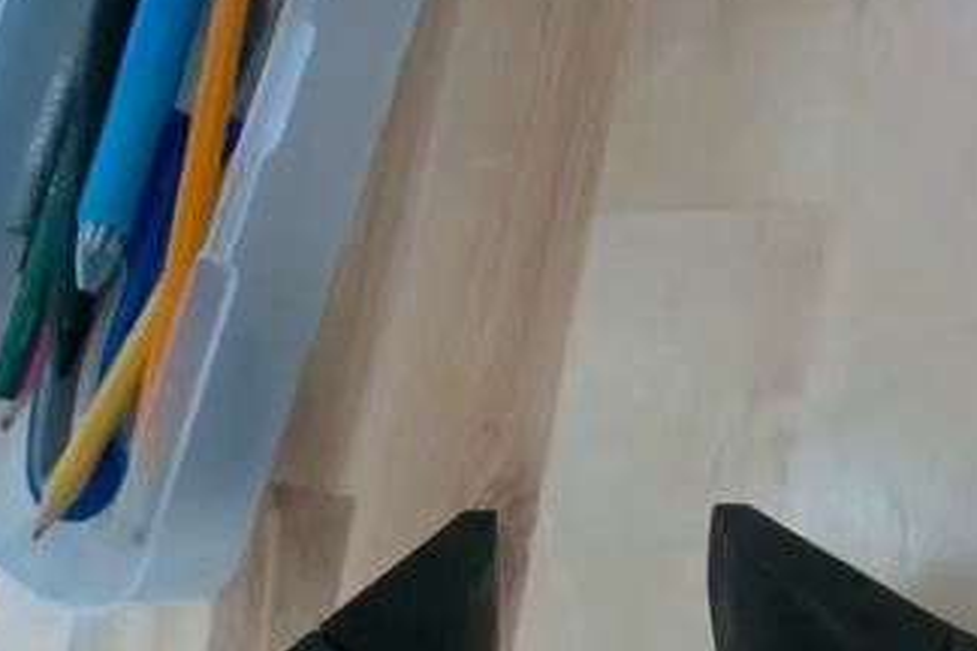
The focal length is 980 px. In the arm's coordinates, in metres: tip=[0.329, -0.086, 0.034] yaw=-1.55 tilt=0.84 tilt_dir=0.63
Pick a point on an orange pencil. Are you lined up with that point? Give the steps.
Orange pencil: at (200, 176)
Where the gripper would land if lowered vertically: (753, 590)
Gap right in the picture ≈ -0.106 m
Gap up in the picture ≈ 0.090 m
Picture right, in the arm's axes = (cos(yaw), sin(yaw)) = (cos(-1.55), sin(-1.55)) = (0.021, -1.000)
Picture up, in the arm's axes = (-sin(yaw), cos(yaw)) = (1.000, 0.021)
Move = gap right · picture right + gap up · picture up = -0.106 · (0.021, -1.000) + 0.090 · (1.000, 0.021) = (0.088, 0.108) m
Target = tip + move = (0.329, -0.086) + (0.088, 0.108) = (0.417, 0.022) m
Length of the move = √(0.088² + 0.108²) = 0.139 m
Lined up (within 0.02 m)? 0.139 ≥ 0.02, so no
